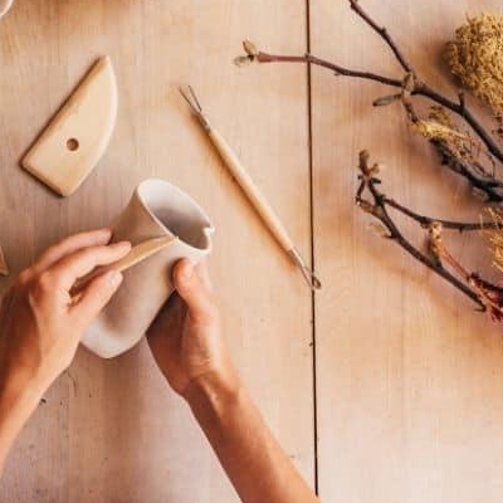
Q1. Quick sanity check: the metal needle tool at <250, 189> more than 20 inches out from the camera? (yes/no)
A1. yes

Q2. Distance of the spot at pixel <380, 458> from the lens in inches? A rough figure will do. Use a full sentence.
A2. The spot at pixel <380, 458> sits 34 inches from the camera.

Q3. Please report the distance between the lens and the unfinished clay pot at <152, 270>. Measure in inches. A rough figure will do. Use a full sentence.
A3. The estimated depth of the unfinished clay pot at <152, 270> from the camera is 31 inches.

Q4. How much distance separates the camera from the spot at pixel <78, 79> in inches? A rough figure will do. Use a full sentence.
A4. The estimated depth of the spot at pixel <78, 79> from the camera is 34 inches.

